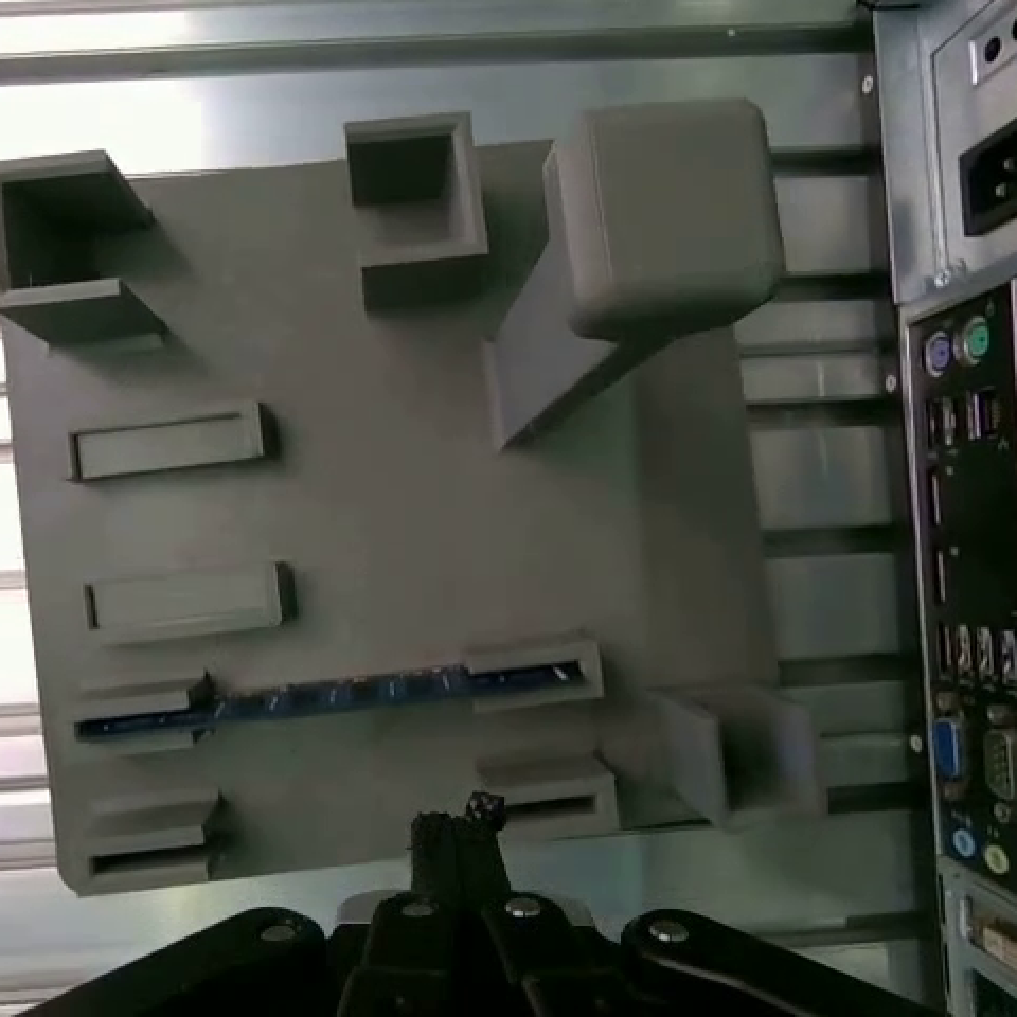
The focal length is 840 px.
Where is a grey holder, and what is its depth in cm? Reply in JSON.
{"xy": [58, 210], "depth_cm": 23.0}
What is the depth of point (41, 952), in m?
0.25
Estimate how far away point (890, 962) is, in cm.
25.3
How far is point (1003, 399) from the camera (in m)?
0.21
